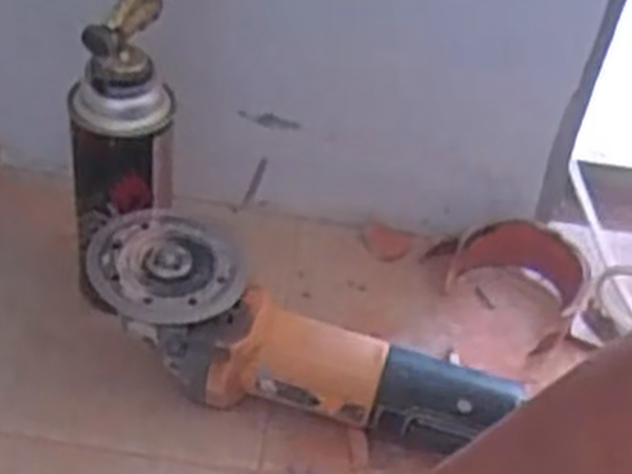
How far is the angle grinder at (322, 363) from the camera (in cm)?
68.2
